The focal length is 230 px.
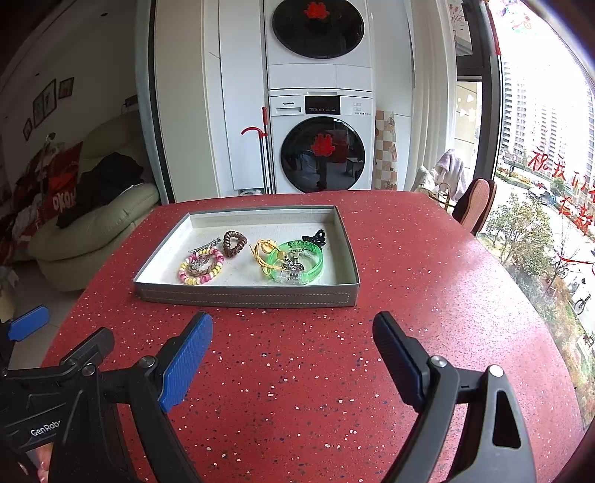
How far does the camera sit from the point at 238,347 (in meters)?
0.219

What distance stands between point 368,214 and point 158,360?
45.1 centimetres

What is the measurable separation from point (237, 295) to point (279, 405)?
0.128m

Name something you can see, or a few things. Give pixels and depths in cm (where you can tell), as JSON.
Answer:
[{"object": "jewelry", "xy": [253, 260]}, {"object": "grey tray", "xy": [245, 295], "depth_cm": 24.9}]

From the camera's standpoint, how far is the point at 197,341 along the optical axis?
0.305ft

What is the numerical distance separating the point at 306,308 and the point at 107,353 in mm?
209

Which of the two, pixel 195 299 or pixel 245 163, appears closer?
pixel 195 299

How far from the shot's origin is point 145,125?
841 millimetres

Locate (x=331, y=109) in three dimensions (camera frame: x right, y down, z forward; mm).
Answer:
(222, -792, 1058)

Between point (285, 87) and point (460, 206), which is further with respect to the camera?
point (285, 87)

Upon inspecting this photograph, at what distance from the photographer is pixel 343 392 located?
0.173m

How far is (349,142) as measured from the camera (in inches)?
46.10

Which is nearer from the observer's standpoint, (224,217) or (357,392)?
(357,392)

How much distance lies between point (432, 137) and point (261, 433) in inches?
51.16

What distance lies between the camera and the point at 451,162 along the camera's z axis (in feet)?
2.289

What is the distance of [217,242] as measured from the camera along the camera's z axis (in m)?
0.373

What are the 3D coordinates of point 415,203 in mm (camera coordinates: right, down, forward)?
(303, -123, 491)

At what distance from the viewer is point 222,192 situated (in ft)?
3.658
